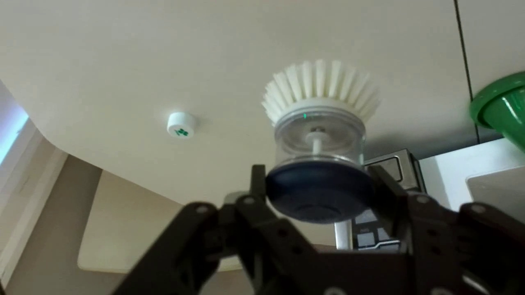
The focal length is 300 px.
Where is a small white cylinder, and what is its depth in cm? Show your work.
Location: (180, 121)
Endpoints: (167, 121), (195, 128)
Size in the image = √((195 − 167)² + (128 − 121)²) = 29 px
Physical size ≈ 3.1 cm
Distance = focal length × physical size ÷ size in the image = 300 × 3.1 ÷ 29 = 32.1 cm
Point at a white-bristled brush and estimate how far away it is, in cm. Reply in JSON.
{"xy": [319, 131], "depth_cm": 16.2}
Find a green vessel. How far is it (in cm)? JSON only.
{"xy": [506, 110], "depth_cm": 25.9}
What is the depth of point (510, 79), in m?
0.255
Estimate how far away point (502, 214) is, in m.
0.113
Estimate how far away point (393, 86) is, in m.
0.276
